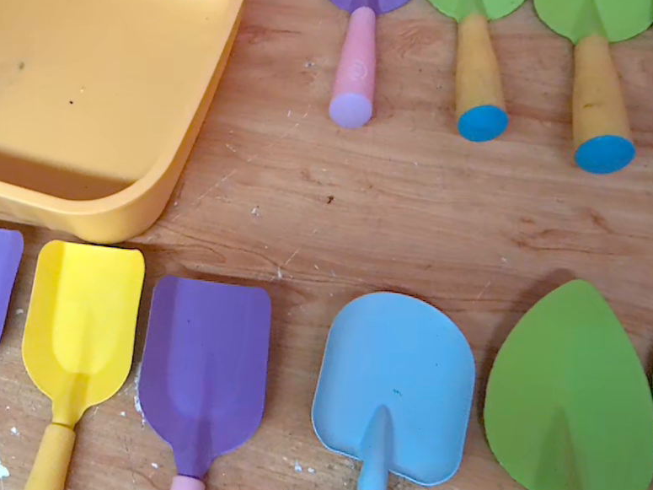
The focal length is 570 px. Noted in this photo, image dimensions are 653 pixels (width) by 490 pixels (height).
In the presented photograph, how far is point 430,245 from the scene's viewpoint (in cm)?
37.8

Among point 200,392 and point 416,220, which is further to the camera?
point 416,220

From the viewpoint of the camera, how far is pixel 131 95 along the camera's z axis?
397mm

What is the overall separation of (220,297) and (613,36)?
0.312m

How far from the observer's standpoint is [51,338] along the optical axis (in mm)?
310

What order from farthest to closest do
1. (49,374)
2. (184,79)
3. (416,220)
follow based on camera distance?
1. (184,79)
2. (416,220)
3. (49,374)

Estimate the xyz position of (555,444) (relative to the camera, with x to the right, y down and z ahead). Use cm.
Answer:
(10.2, 9.0, 33.2)

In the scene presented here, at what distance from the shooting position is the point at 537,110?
0.429 m

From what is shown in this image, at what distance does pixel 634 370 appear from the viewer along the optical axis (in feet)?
1.144

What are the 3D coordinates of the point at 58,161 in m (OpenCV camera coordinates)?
(-0.186, -0.056, 0.366)

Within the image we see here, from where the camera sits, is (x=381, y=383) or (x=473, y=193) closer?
(x=381, y=383)

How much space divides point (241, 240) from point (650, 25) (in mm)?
305

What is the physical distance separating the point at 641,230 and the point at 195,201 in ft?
0.829

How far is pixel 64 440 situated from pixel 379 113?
11.14 inches

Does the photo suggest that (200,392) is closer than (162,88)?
Yes

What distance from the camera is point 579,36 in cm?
44.6

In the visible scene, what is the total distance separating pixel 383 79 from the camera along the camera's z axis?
429 millimetres

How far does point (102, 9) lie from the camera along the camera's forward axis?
0.431 metres

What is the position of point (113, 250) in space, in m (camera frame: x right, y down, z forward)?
(-0.127, 0.004, 0.326)

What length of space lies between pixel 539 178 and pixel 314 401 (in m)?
0.191

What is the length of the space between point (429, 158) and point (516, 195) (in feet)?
0.171

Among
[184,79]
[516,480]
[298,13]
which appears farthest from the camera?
[298,13]

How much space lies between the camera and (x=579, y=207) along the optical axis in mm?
400
